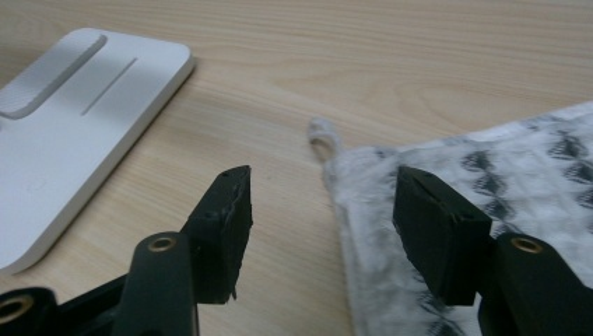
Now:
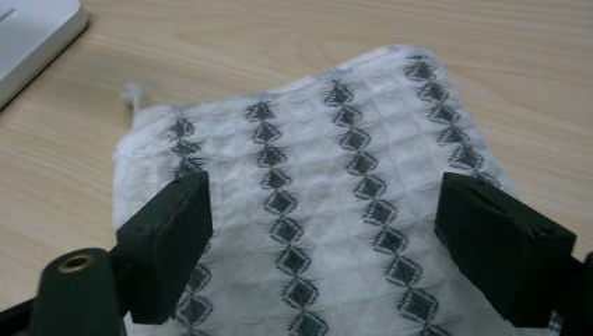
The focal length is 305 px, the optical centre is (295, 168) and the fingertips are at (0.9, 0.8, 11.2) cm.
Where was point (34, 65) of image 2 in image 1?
[151, 112]
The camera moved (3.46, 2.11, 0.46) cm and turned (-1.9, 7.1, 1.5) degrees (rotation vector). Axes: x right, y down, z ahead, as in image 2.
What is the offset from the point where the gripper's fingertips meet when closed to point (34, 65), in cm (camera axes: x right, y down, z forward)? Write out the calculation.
In image 1: (151, 112)
Lens distortion: small
Corrected for the turn = (151, 112) rotated by (1.9, -7.1, -1.5) degrees = (99, 102)
Shift in x = 99 − 34 = 65 px
Pixels from centre = 99 − 295 = -196 px
Depth = (focal length × move right − pixels from centre × move ahead) ÷ shift = (305 × 3.46 − (-196) × 0.46) ÷ 65 = (1055.3 − (-90.16)) ÷ 65 = 1145.46 ÷ 65 = 17.6 cm
Right of the camera ≈ -15.2 cm
Down from the camera ≈ -6.1 cm
From the fingertips = (right, down, depth) − fingertips = (-15.2, -6.1, 17.6) − (0.9, 0.8, 11.2) = (-16.1, -6.9, 6.4) cm
Would the fingertips close on that exact spot? no
